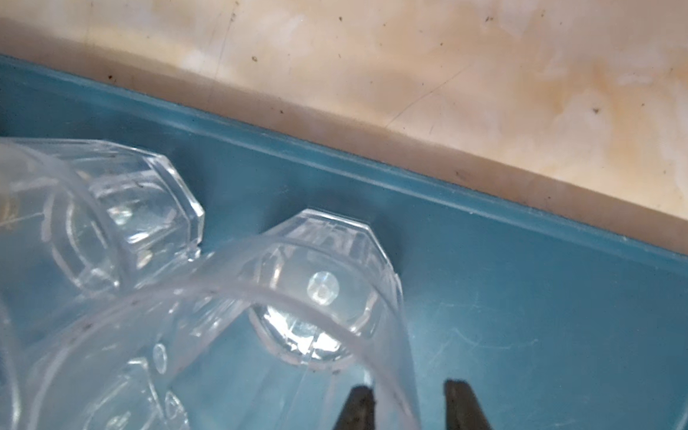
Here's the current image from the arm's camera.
[request] How far does the camera sit from the surface at (171,157)? [inches]
[reply] 6.7 inches
[request] What's the depth to the surface at (48,25)? [inches]
[reply] 6.7 inches
[request] Quick one: depth of the surface at (445,340)? [inches]
[reply] 6.8 inches
[request] For this image, is the camera closer to the surface at (537,76) or not, when compared with the surface at (200,258)? Answer yes or no.
[reply] Yes
[request] What depth would a depth sensor at the camera report for the surface at (507,392)? [inches]
[reply] 6.9 inches
